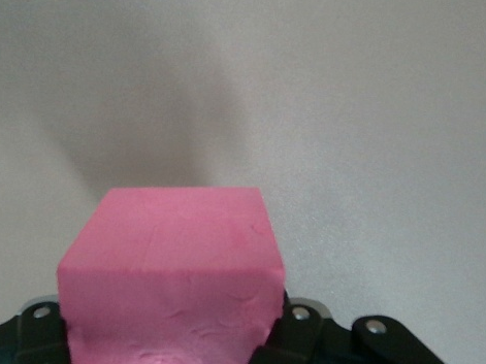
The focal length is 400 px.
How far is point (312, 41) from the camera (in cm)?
21.7
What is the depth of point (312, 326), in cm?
10.8
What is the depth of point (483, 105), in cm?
22.2
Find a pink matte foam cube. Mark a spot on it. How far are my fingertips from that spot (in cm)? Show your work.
Where the fingertips would meet: at (181, 289), depth ≈ 16.4 cm
Pink matte foam cube: at (169, 277), depth ≈ 10.4 cm
Ahead = object depth - fingertip depth = 10.4 - 16.4 = -6.0 cm
Right of the fingertips ≈ 0.1 cm
Down from the fingertips ≈ -2.6 cm
Distance = sqrt(ahead^2 + right^2 + down^2) = sqrt((-6.0)^2 + 0.1^2 + (-2.6)^2) = 6.5 cm
